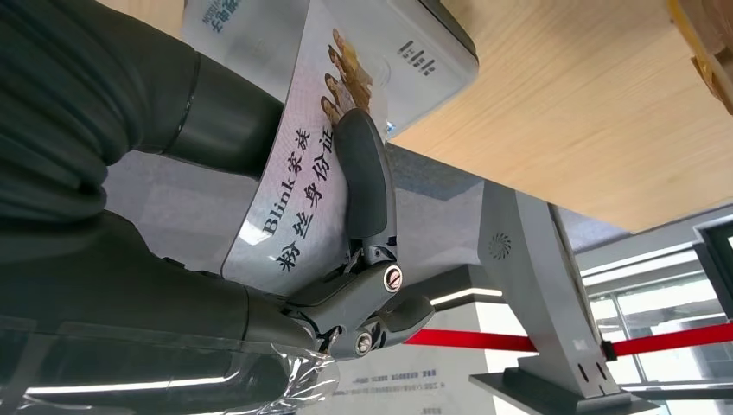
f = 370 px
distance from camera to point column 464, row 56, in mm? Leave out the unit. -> 176
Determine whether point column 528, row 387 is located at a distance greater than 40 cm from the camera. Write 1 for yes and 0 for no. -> 1
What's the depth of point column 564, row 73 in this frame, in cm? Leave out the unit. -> 22.6
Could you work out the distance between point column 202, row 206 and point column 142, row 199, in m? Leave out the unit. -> 0.287
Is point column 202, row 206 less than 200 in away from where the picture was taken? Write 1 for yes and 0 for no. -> 1
